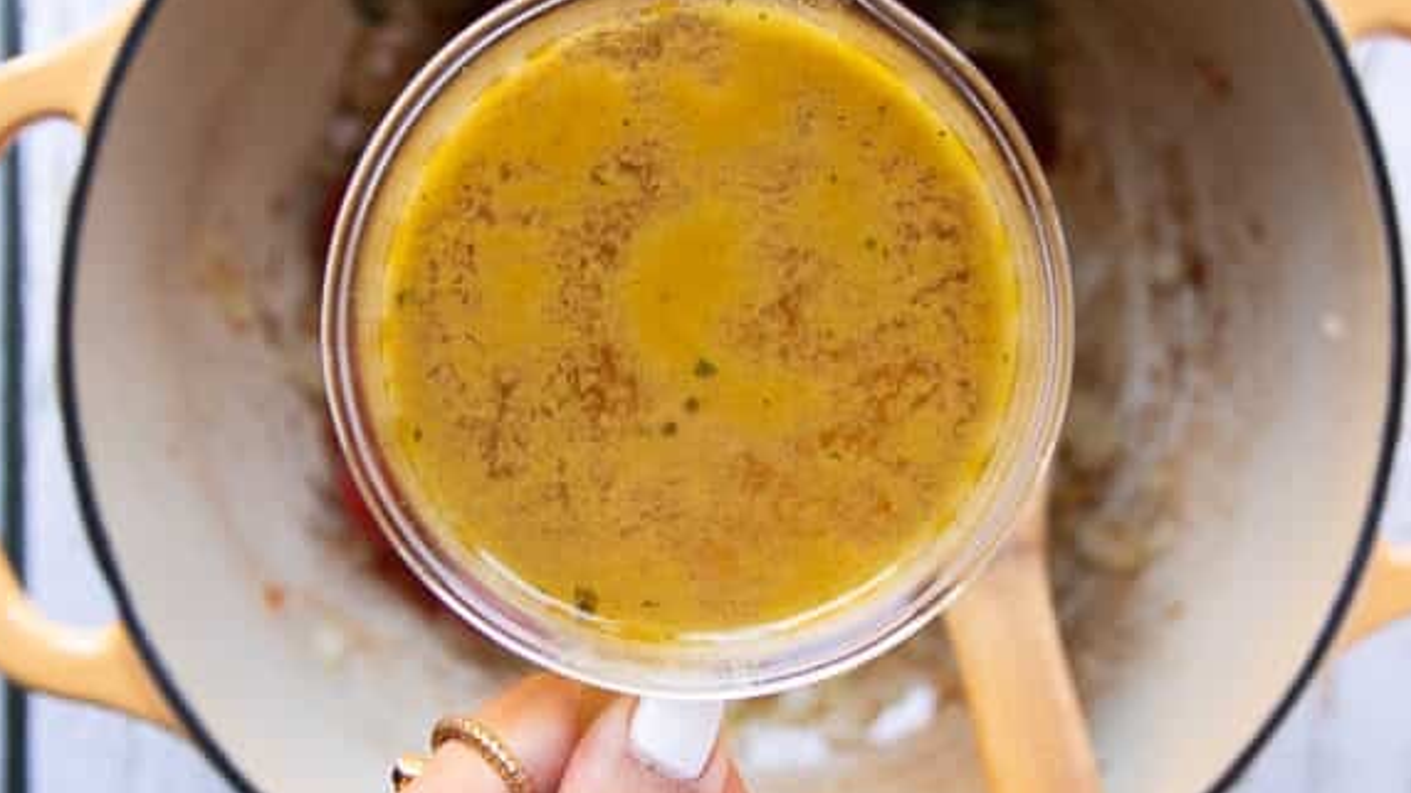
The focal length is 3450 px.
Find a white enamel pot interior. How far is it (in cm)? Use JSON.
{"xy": [1140, 191], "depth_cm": 64.1}
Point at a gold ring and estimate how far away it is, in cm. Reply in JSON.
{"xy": [497, 764], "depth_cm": 51.6}
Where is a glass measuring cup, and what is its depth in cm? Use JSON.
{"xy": [500, 67], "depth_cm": 53.7}
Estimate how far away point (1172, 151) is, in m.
0.63
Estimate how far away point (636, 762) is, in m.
0.51
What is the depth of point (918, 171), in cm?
53.6
